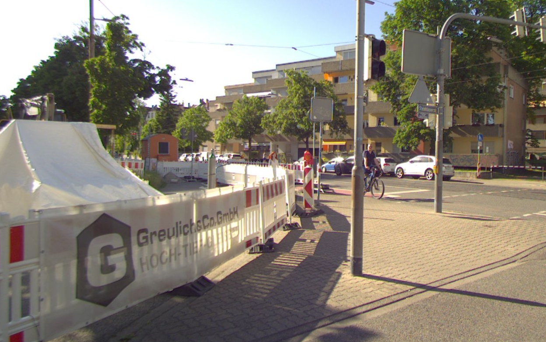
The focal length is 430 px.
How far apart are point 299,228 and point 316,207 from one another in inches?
85.5

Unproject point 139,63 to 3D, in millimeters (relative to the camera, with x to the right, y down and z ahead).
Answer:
(-8809, -6927, 29955)

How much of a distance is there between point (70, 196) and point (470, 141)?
39.1 metres

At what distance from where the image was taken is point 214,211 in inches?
223

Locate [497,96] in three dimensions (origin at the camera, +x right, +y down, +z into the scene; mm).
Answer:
(19282, -6121, 35331)

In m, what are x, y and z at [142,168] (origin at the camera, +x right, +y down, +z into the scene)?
(-7.11, -0.18, 24.77)

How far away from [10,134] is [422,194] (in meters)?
13.2

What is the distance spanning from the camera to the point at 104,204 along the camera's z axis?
1088cm

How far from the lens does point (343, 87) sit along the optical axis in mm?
52228

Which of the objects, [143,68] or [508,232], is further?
[143,68]

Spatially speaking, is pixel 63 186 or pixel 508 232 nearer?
pixel 508 232

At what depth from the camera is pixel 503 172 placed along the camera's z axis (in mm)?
35834

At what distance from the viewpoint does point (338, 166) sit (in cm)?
3288

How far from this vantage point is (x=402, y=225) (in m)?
8.74

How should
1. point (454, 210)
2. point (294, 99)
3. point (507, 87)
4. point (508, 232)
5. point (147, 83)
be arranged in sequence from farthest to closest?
1. point (294, 99)
2. point (507, 87)
3. point (147, 83)
4. point (454, 210)
5. point (508, 232)

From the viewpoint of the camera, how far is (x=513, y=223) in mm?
8837

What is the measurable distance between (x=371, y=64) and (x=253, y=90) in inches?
2747

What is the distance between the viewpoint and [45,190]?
10581 mm

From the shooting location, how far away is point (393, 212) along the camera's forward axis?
10.6m

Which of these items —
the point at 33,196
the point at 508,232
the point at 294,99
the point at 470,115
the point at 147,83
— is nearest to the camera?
the point at 508,232

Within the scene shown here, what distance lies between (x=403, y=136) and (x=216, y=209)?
34626 mm

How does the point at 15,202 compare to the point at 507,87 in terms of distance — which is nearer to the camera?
the point at 15,202

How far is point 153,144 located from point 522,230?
27.8 m
